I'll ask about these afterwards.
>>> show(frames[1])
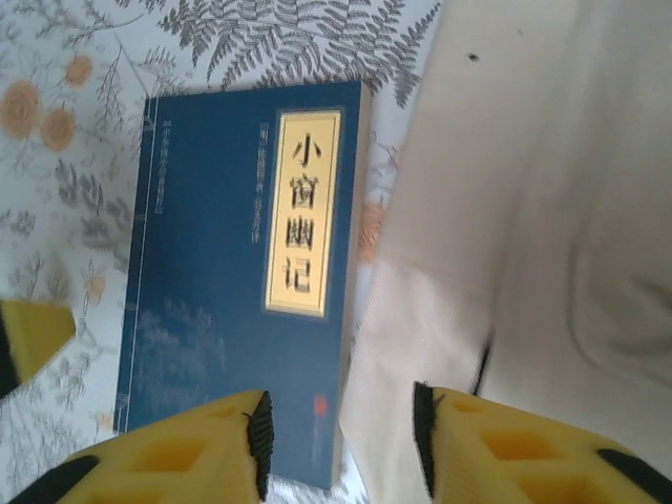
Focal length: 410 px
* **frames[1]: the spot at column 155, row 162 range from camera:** 21.9 cm
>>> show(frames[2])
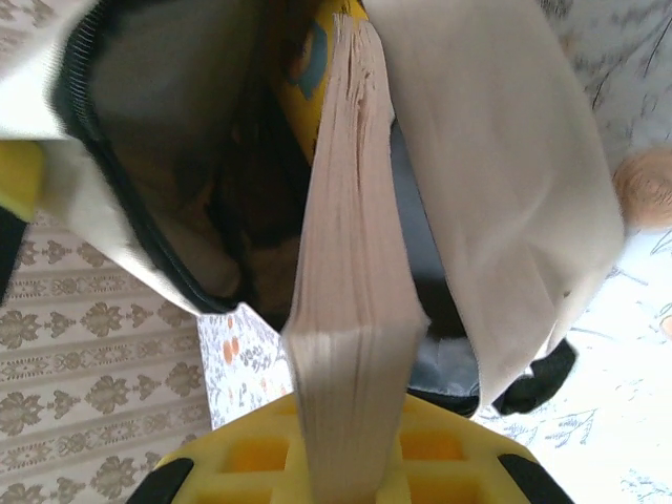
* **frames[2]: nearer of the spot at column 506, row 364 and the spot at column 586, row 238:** The spot at column 506, row 364
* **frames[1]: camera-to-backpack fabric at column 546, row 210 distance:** 14.4 cm
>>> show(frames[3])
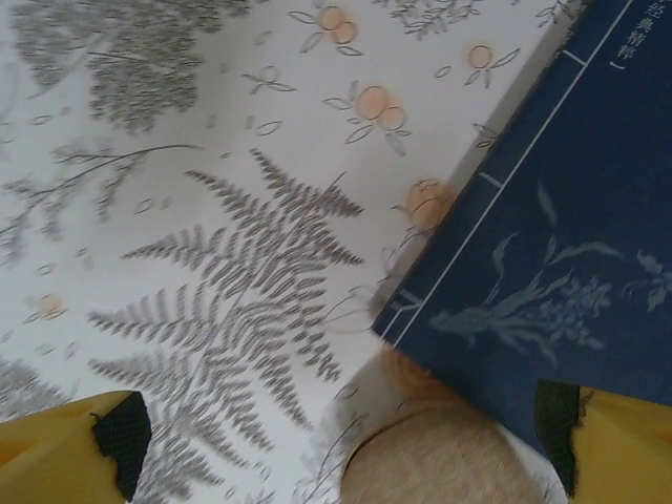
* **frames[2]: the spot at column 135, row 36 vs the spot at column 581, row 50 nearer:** The spot at column 135, row 36
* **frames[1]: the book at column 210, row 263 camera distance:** 20.5 cm
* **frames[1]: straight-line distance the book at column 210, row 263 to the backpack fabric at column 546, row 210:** 15.2 cm
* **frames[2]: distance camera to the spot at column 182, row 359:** 84.1 cm
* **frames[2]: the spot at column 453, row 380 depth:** 19.0 cm
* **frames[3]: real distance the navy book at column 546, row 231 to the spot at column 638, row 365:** 4.9 cm
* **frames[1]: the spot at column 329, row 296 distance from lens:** 18.3 cm
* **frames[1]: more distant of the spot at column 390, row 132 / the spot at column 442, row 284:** The spot at column 390, row 132
